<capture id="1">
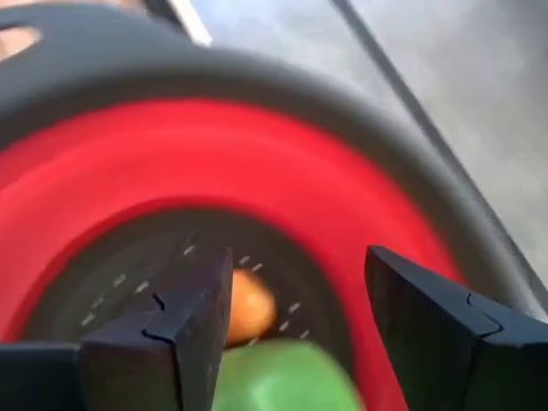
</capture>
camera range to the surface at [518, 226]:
59.7 inches
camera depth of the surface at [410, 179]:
5.2 inches
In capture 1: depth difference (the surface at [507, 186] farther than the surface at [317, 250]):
55.2 inches
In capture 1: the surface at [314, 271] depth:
6.5 inches
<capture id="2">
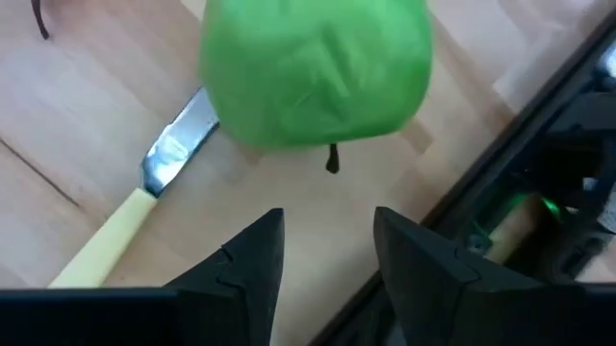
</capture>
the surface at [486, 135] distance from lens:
6.6 inches
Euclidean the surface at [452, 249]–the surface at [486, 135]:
4.7 inches
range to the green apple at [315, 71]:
3.2 inches
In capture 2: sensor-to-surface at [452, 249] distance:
2.9 inches
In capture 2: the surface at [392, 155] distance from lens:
6.2 inches
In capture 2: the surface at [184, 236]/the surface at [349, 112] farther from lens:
the surface at [184, 236]
